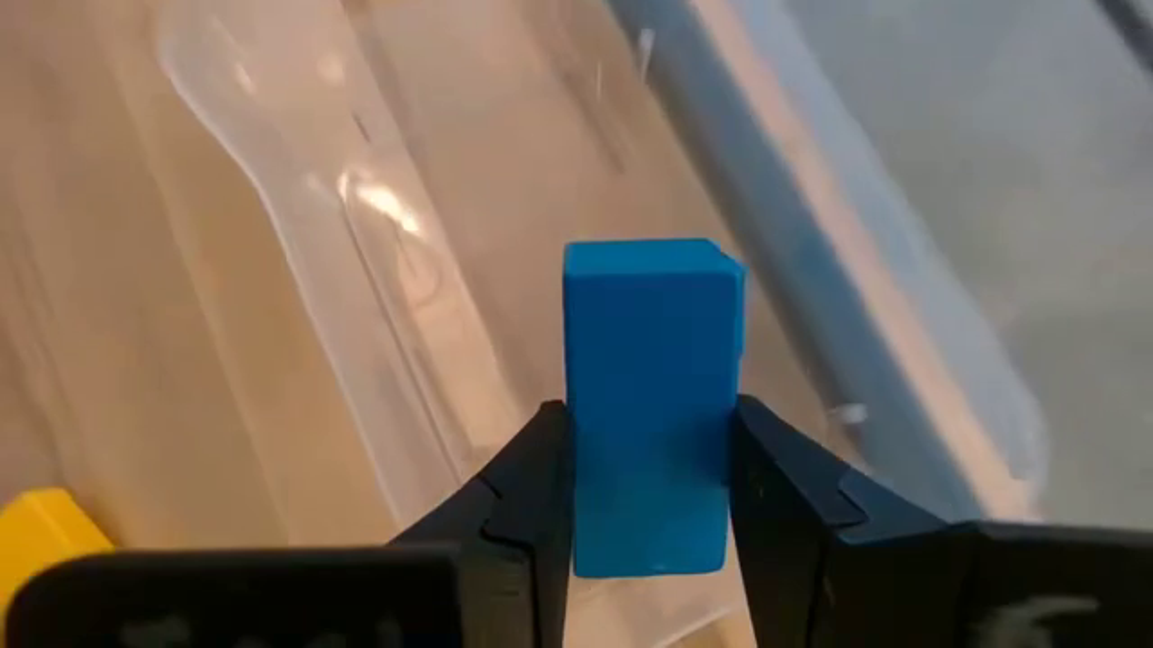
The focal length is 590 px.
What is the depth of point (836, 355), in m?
0.206
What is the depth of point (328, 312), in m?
0.204
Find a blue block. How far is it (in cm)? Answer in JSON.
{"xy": [654, 290], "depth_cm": 9.0}
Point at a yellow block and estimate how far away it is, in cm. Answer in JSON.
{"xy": [49, 533], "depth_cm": 17.5}
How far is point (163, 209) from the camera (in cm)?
20.9
